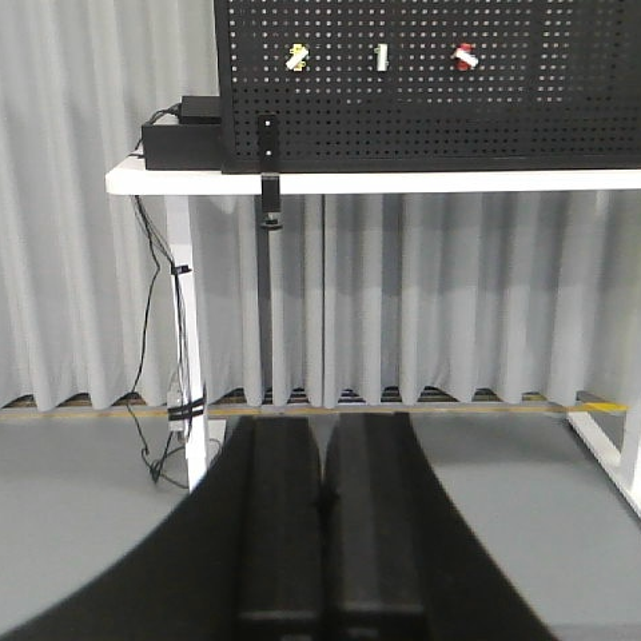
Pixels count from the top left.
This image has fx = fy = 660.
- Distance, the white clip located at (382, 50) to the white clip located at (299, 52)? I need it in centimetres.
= 12.3
